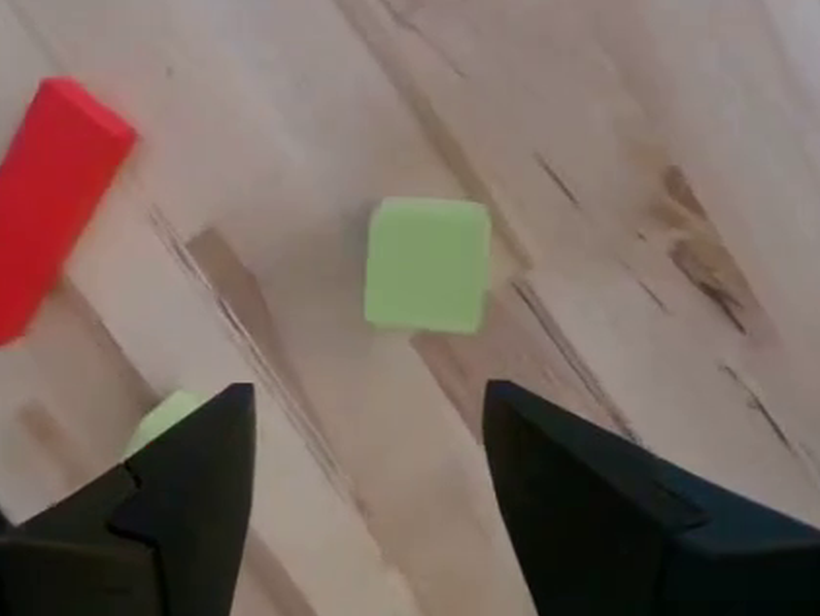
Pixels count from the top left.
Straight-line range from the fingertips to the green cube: 5.6 centimetres.
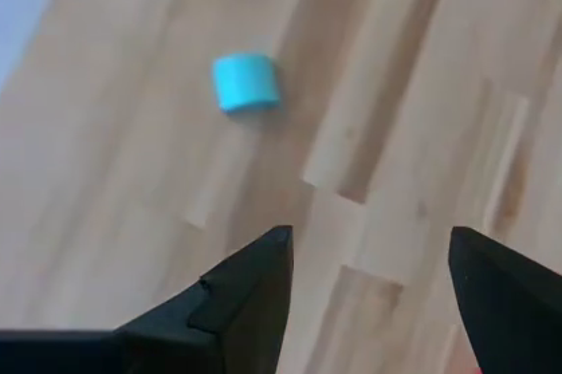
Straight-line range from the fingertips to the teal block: 17.8 centimetres.
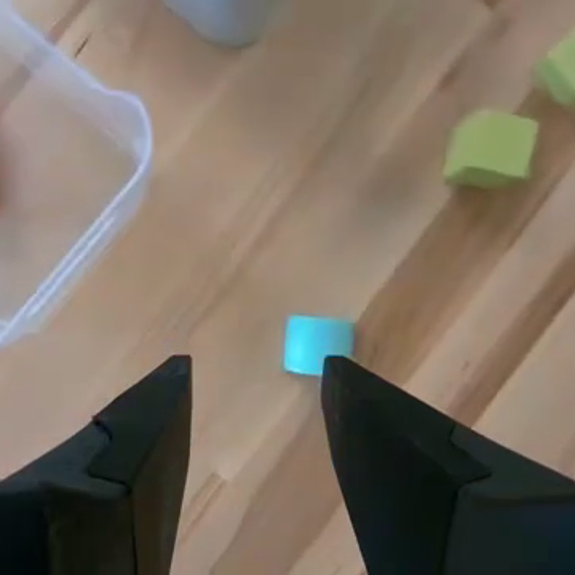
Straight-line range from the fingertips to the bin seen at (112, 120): 21.9 centimetres.
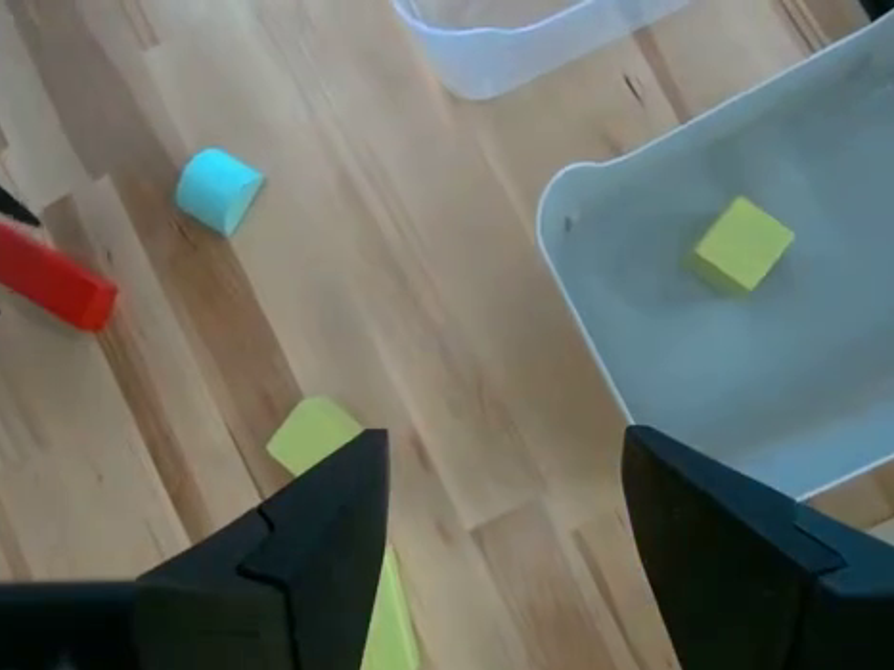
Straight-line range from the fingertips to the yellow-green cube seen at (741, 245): 19.9 centimetres.
